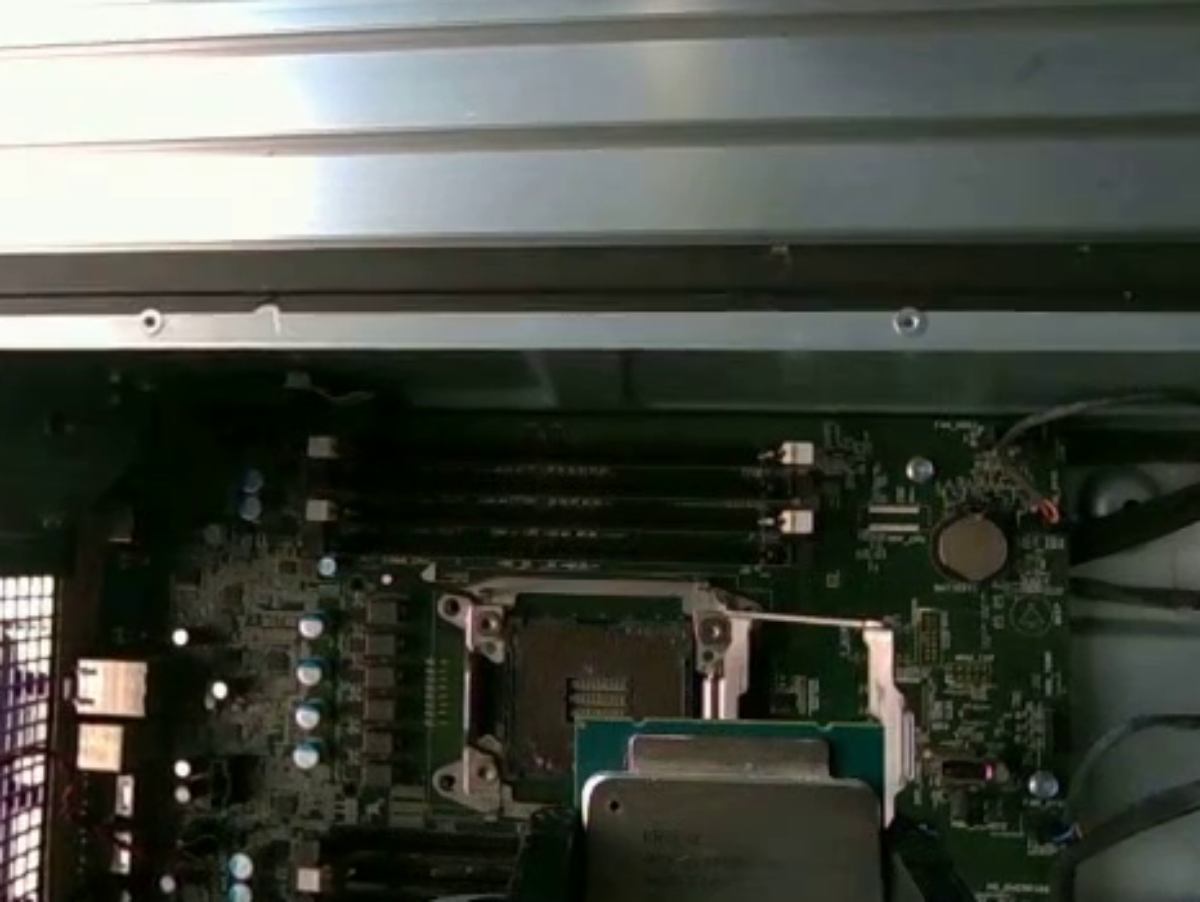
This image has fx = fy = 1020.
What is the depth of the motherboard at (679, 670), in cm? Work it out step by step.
Actual size ≈ 27.5 cm
Edge pixels: (187, 688), (1067, 657)
Size in the image = √((1067 − 187)² + (688 − 657)²) = 881 px
Distance from the camera = focal length × actual size ÷ size in the image = 1020 × 27.5 ÷ 881 = 31.8 cm
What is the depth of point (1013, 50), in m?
0.331
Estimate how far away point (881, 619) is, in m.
0.310
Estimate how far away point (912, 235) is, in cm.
33.0
